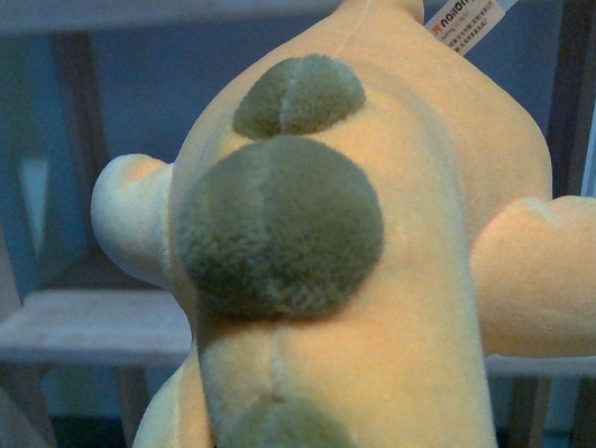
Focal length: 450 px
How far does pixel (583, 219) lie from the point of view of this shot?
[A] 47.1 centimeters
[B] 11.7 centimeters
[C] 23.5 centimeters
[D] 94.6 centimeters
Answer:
B
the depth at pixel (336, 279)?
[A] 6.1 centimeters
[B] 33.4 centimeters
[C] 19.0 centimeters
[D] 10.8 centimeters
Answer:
A
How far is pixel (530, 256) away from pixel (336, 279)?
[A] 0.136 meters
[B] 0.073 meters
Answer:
B
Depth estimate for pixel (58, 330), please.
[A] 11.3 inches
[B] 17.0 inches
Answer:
B
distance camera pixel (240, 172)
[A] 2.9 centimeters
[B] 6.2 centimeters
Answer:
B
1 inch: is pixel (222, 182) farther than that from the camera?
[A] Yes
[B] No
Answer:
A
